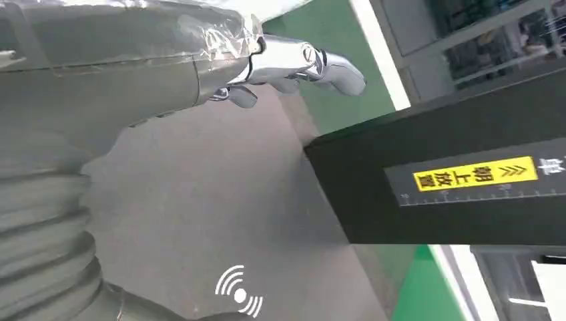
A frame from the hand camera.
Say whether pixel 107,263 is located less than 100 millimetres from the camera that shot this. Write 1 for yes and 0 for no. 0
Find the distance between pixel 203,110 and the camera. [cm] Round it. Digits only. 28
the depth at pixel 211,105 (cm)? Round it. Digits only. 28
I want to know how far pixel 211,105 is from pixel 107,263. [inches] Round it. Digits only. 6
